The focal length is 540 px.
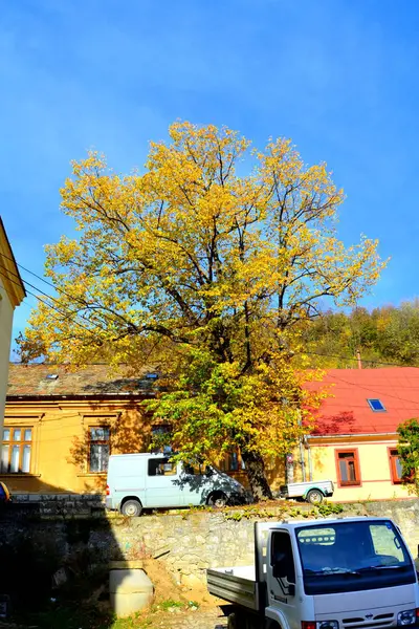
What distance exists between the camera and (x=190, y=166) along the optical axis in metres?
18.5

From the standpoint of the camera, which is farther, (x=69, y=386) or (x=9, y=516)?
(x=69, y=386)

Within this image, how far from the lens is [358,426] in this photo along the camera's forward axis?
24.3 meters

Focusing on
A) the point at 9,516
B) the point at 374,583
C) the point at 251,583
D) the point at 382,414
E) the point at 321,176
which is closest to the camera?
the point at 374,583

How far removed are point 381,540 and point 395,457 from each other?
18.1 meters

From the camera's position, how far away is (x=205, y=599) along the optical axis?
46.1ft

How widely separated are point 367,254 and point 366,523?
13.9 metres

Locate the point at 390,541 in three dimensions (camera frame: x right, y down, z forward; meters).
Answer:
(2.30, 2.89, 6.88)

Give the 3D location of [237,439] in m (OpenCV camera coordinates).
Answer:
(0.88, 3.96, 17.11)

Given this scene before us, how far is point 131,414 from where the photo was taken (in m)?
24.5

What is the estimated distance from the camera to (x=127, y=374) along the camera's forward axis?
22484 mm

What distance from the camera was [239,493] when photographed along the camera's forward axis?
18781 millimetres

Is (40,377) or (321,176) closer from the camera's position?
(321,176)

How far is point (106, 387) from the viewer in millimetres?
24906

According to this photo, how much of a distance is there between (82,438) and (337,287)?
12963mm

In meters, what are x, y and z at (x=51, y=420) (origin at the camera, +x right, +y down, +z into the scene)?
(-7.05, 4.76, 24.17)

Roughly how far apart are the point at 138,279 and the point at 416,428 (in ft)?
42.0

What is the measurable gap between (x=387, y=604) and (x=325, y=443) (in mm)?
17913

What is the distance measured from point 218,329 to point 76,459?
1000 cm

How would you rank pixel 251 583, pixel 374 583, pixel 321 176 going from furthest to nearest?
pixel 321 176 → pixel 251 583 → pixel 374 583

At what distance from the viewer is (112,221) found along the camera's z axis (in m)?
19.3

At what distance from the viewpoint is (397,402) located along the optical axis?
26.2 m

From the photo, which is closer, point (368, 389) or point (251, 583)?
point (251, 583)
